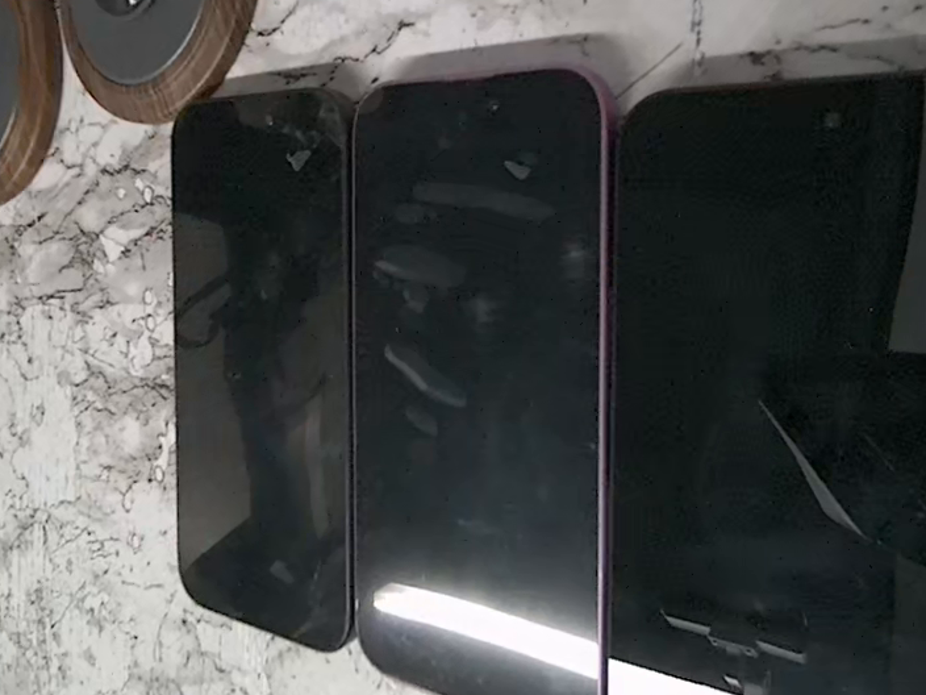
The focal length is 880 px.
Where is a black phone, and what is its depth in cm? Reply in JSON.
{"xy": [262, 145], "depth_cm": 25.1}
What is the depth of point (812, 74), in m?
0.177
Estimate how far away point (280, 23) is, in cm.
26.0
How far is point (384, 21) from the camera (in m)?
0.238
